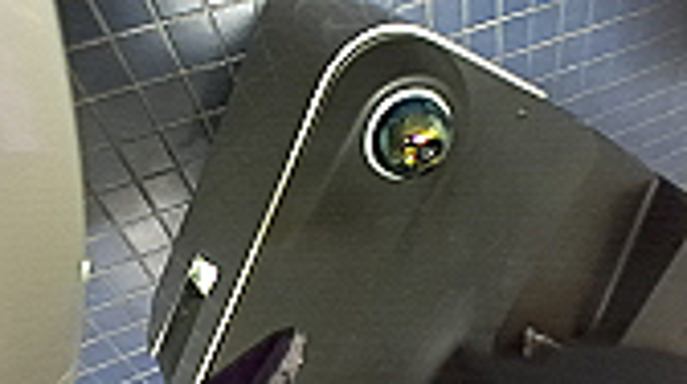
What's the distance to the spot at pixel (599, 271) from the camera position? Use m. The depth is 0.399 metres.
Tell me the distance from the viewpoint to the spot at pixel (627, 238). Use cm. 39.7 centimetres.
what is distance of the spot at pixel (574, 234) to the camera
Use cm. It's about 36.9 centimetres away.
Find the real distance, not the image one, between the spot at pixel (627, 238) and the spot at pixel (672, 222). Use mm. I'd say 42 millimetres.
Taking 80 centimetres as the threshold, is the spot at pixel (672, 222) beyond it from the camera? no
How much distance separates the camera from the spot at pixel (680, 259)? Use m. That's 0.374 metres.
